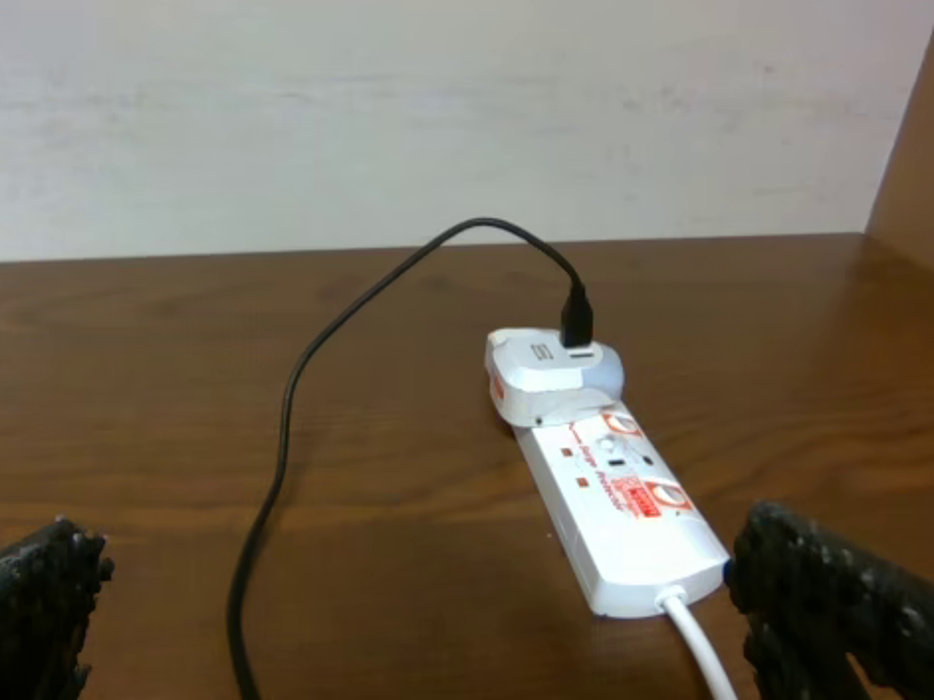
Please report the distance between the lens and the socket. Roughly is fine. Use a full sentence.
The camera sees the socket at a depth of 12 inches.
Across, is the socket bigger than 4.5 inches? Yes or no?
No
